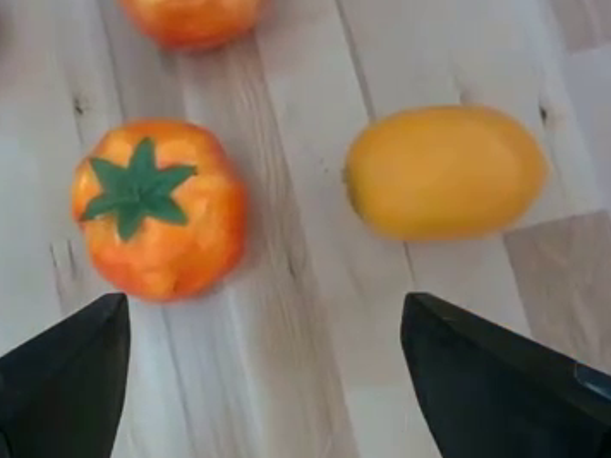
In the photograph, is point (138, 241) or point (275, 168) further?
point (275, 168)

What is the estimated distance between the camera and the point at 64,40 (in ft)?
0.96

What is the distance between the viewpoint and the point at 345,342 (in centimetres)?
27.0

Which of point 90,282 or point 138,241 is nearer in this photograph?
point 138,241

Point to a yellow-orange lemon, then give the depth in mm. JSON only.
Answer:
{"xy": [445, 174], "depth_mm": 225}

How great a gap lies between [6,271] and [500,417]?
0.888 feet

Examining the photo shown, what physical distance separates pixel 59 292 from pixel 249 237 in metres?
0.10

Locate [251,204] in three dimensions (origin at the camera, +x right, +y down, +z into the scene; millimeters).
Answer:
(-28, -12, 279)

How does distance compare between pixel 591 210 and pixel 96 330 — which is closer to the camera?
pixel 96 330

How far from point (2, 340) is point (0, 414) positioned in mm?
253

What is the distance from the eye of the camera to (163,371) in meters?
0.27

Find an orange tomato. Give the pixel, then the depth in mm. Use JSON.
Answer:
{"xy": [160, 208], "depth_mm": 218}

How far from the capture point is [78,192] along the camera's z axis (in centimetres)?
22.4

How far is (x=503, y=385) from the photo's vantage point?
8.0 cm

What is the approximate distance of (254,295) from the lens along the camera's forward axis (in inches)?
10.76

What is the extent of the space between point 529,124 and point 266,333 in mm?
158

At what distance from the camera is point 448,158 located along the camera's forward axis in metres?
0.23

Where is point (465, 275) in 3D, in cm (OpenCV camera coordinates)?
(7.2, 2.1, 27.2)

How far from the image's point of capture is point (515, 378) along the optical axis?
77mm
